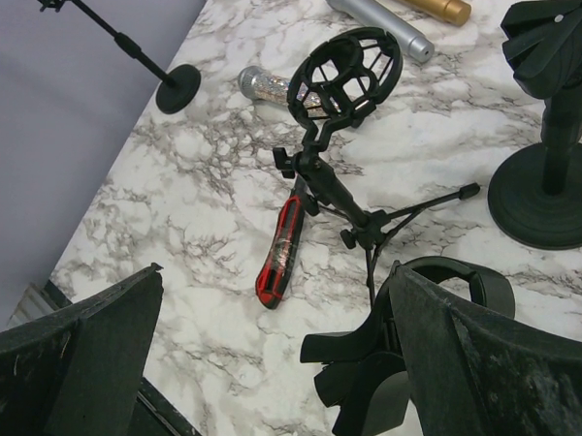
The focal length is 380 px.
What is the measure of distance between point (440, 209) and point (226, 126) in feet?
1.277

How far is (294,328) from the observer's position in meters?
0.450

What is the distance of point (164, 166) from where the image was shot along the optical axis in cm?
69.8

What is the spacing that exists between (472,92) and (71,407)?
1.599 ft

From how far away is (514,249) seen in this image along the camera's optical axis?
0.365 meters

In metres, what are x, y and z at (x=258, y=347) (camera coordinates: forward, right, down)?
(0.464, -0.040, 0.159)

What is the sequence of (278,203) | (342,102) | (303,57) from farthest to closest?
(303,57) → (278,203) → (342,102)

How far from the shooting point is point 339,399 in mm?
176

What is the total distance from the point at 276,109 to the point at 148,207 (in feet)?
0.937

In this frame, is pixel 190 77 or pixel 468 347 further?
pixel 190 77

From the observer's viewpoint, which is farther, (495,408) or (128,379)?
(128,379)

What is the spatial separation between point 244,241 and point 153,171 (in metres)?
0.283

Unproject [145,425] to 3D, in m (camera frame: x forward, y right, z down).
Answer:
(0.508, -0.198, 0.283)

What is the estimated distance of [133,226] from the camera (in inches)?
26.72

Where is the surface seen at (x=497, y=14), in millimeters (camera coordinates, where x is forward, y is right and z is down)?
(471, 255, -253)

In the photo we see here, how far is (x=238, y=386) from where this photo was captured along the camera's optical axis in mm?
458

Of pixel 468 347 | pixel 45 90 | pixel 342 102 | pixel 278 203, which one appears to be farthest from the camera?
pixel 45 90

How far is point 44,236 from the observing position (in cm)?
76.8

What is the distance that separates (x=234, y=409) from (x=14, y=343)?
0.426m

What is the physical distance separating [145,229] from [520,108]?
57.8 cm

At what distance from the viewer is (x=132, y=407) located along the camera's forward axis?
117mm

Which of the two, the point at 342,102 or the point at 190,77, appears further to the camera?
the point at 190,77

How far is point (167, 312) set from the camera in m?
0.562
